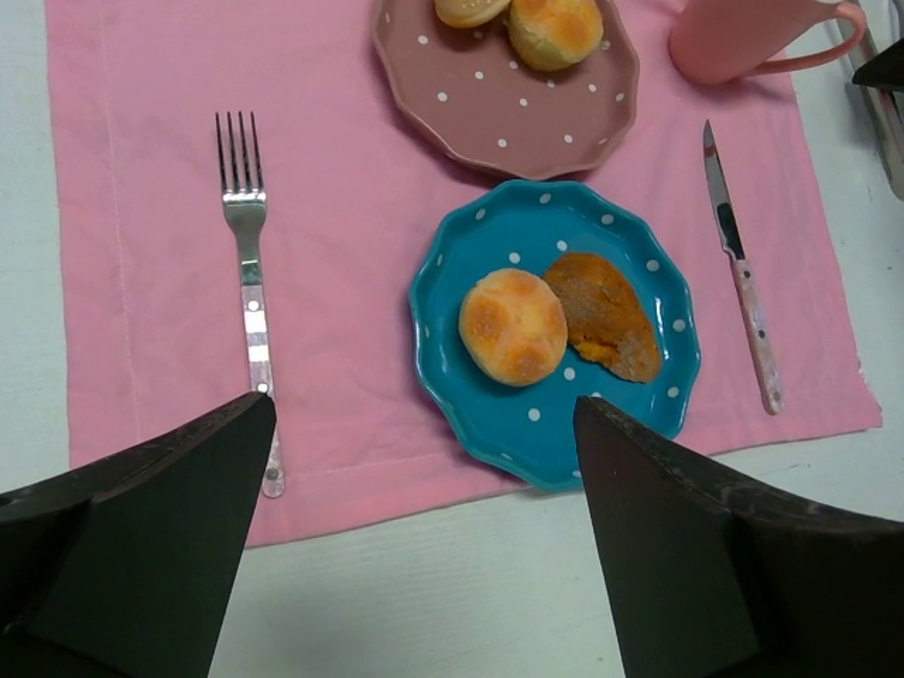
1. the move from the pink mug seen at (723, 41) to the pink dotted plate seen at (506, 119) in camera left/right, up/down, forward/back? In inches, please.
6.4 inches left; 2.7 inches down; 0.9 inches back
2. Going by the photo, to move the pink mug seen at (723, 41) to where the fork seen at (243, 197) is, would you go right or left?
Left
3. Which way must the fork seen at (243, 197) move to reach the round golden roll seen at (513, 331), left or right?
Right
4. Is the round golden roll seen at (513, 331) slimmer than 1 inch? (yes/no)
No
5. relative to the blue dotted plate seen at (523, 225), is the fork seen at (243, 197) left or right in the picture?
Left
